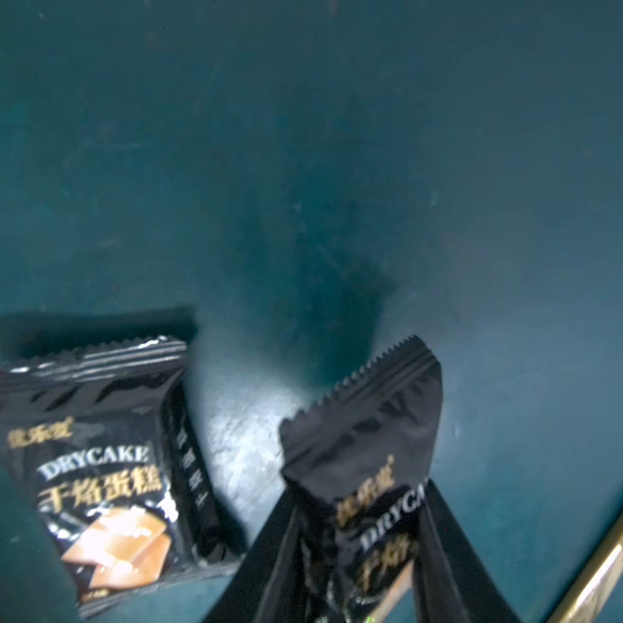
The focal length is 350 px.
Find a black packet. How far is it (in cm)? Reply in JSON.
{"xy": [84, 416], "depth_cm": 9.2}
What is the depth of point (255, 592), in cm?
5.9
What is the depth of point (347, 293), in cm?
11.0
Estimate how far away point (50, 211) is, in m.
0.09
